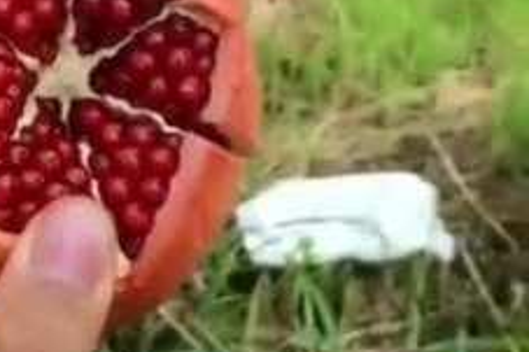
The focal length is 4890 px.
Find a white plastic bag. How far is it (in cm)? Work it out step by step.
Location: (346, 220)
Opposite edges: (238, 224), (439, 217)
Apparent size = √((439 − 238)² + (224 − 217)²) = 201 px
Actual size ≈ 17.0 cm
Distance from the camera = focal length × actual size ÷ apparent size = 4890 × 17.0 ÷ 201 = 413.6 cm
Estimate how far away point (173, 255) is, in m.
2.212
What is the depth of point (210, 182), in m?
2.223
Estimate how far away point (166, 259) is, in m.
2.209
